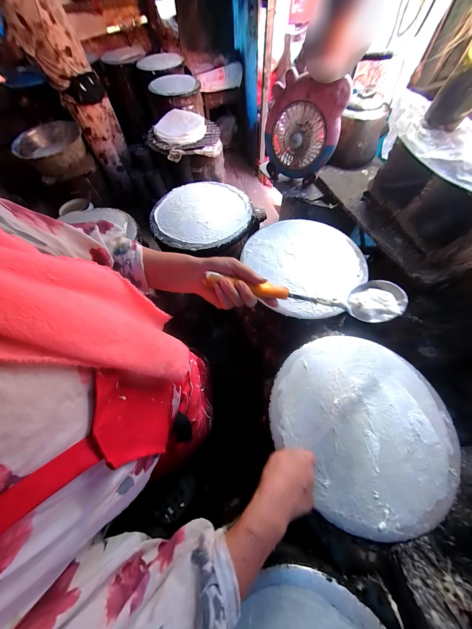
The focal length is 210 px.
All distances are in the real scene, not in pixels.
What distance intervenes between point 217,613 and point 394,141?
108.0cm

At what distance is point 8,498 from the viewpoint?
0.14 metres

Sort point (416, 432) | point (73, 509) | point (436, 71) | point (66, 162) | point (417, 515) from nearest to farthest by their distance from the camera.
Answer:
point (73, 509), point (417, 515), point (416, 432), point (436, 71), point (66, 162)

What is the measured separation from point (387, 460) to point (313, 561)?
0.719ft

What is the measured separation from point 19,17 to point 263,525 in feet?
8.25

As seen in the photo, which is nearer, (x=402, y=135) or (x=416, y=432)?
(x=416, y=432)

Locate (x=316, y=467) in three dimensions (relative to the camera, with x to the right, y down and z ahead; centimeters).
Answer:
(15.8, 29.9, 41.7)

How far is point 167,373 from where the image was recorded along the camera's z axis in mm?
278

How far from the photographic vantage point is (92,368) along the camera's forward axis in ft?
0.68

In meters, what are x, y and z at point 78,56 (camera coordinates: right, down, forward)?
(-1.070, -1.753, 1.444)

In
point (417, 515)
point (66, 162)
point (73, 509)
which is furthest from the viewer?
point (66, 162)

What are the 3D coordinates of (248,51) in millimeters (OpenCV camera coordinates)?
(109, -2236, 1810)

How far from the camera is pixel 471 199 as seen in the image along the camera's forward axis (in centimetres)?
51.9

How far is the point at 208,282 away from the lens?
0.33 m

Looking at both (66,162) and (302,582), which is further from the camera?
(66,162)

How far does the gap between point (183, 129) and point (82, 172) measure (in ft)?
2.98

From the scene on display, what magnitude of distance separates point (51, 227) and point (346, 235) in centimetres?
75.0

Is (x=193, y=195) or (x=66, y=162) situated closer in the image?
(x=193, y=195)

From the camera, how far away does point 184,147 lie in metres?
1.45

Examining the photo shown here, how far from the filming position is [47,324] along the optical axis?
6.47 inches

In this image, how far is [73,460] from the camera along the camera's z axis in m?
0.18

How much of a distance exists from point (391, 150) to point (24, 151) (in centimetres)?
235.3

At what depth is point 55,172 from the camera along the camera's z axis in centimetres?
164.6
